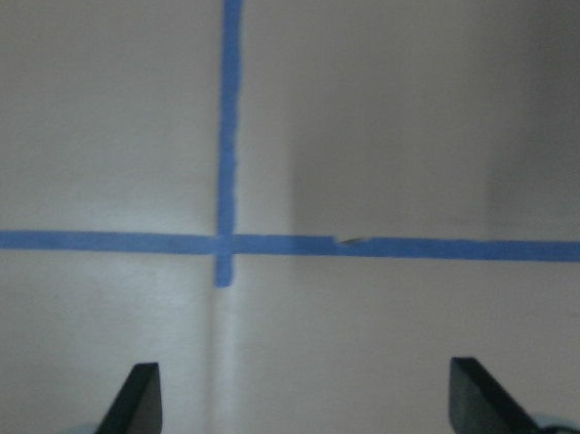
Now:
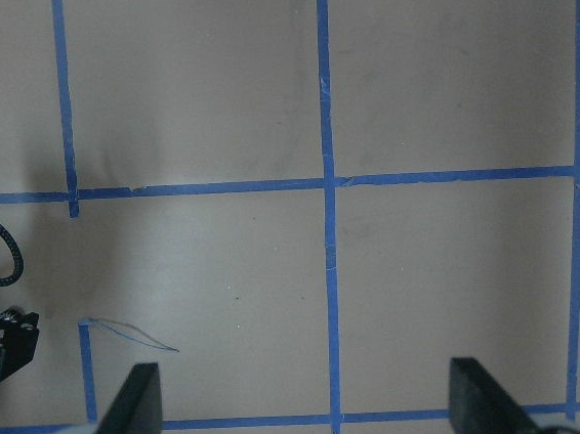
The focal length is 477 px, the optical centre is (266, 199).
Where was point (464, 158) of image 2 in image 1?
out of view
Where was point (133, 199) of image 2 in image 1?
[340, 257]
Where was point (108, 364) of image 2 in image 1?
out of view
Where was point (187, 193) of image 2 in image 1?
[449, 254]
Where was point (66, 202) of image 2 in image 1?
[211, 256]
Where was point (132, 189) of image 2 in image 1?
[339, 242]
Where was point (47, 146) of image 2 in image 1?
[184, 147]
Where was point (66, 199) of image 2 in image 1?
[211, 250]
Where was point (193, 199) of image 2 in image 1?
[460, 264]
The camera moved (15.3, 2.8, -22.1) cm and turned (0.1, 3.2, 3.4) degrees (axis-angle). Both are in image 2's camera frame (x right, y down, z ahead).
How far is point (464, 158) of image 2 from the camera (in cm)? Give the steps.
Same point in image 1: out of view, so can't triangulate
Depth ≈ 45.1 cm
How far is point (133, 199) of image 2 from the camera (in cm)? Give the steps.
Same point in image 1: (340, 257)
Lens distortion: small
With the camera's turn undone = (340, 257) rotated by (-0.1, -3.2, -3.4) degrees = (316, 254)
Shift in x = 316 − 133 = 183 px
Pixels from centre = 316 − 266 = 50 px
Depth = (focal length × move right − pixels from centre × move ahead) ÷ shift = (477 × 15.3 − 50 × (-22.1)) ÷ 183 = (7298.1 − (-1105)) ÷ 183 = 8403.1 ÷ 183 = 45.9 cm
